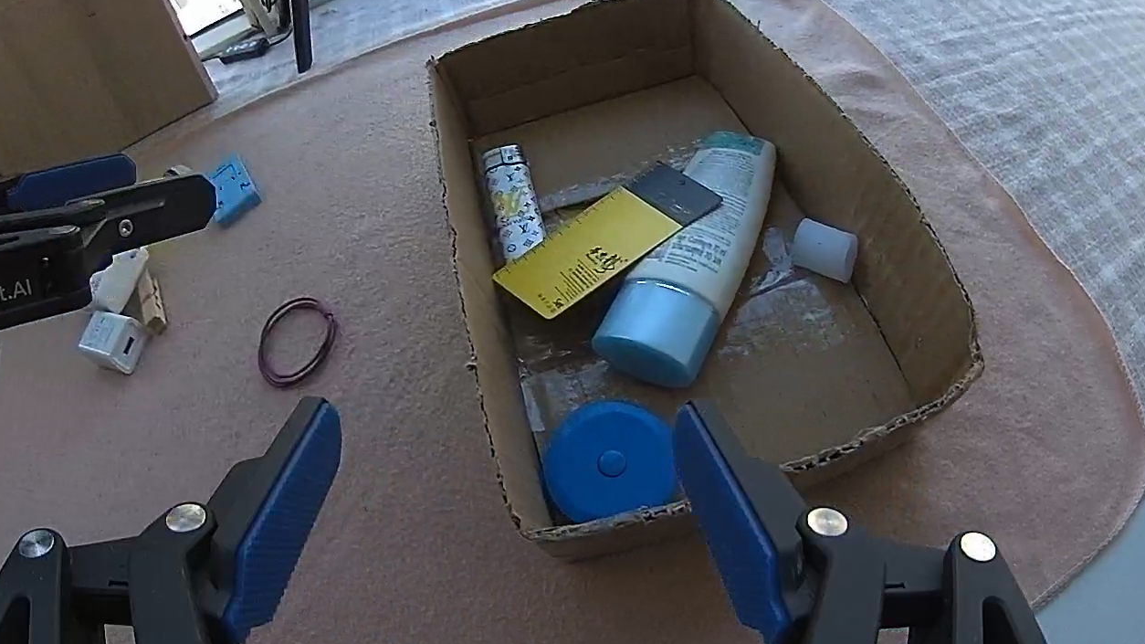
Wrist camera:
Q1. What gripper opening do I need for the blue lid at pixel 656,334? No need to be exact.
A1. ~4 cm

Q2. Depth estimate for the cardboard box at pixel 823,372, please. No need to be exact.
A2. ~20 cm

